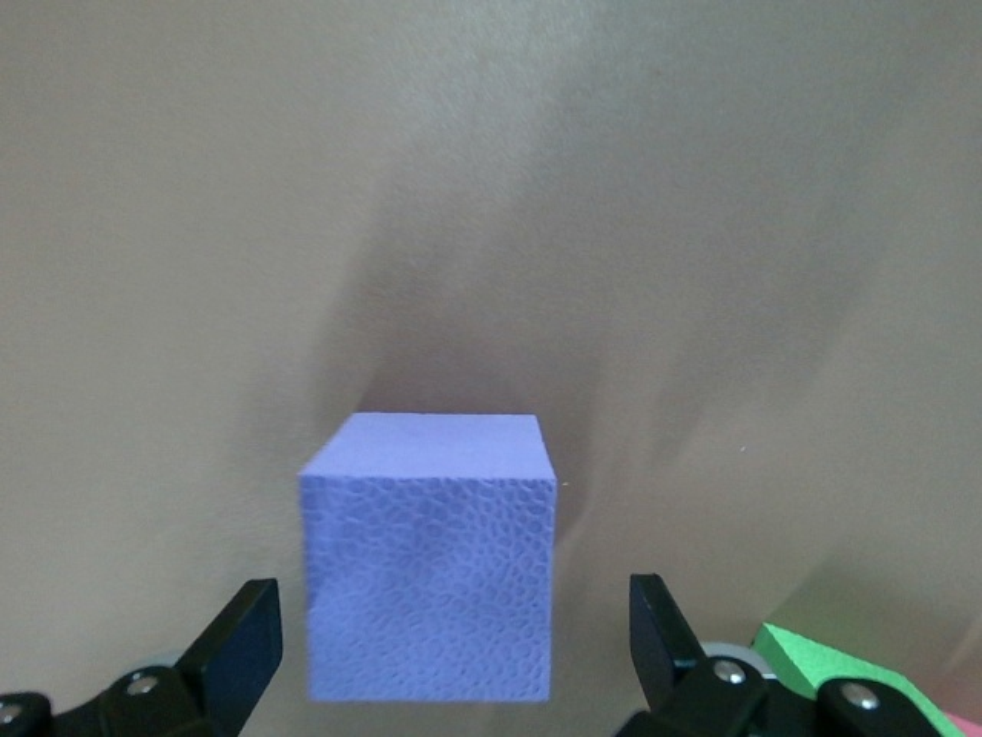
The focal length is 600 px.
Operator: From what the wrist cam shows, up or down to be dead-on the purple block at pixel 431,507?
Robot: Up.
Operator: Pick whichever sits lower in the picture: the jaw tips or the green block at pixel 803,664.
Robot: The green block at pixel 803,664.
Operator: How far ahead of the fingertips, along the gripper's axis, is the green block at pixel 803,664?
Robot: Approx. 0.9 inches.
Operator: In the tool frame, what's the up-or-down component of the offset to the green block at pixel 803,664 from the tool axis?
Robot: Down: 1.6 inches.
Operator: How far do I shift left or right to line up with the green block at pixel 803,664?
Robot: Right: 4.4 inches.
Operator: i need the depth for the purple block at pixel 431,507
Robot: Approx. 5.4 inches.
